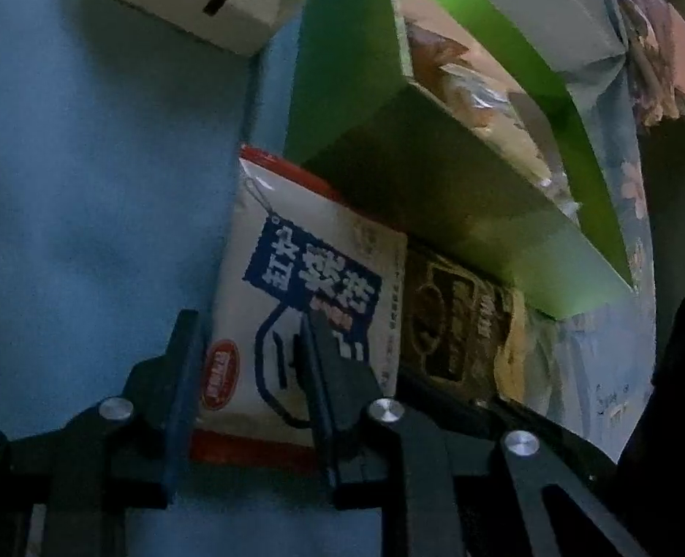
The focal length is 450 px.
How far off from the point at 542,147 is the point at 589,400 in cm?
23.0

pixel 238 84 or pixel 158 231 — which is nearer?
pixel 158 231

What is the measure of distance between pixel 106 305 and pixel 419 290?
139mm

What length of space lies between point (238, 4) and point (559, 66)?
0.66 metres

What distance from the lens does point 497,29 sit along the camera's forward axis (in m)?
0.31

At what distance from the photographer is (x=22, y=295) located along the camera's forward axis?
96 millimetres

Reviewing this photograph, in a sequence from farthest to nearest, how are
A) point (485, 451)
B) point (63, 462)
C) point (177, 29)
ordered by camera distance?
point (177, 29) → point (485, 451) → point (63, 462)

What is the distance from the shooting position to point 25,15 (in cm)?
10.8

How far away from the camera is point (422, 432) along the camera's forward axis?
0.265 ft

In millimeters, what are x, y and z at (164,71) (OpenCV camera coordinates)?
(-67, -79, 149)

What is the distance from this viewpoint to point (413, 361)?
0.645 feet

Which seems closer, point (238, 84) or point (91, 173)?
point (91, 173)

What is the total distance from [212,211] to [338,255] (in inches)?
1.82

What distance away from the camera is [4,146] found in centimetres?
9.8

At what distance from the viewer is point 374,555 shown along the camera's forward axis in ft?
0.51

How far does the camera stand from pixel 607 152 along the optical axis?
70.1cm

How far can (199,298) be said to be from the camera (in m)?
0.14

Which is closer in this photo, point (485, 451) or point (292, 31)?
point (485, 451)

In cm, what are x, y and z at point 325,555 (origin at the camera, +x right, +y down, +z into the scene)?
(-0.1, 10.0, 14.0)

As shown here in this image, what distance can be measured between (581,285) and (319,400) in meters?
0.24

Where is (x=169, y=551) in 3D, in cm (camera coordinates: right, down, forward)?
(-4.4, 8.1, 10.5)

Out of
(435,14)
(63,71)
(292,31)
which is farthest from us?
(435,14)

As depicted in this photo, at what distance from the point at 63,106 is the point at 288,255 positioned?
0.09 meters
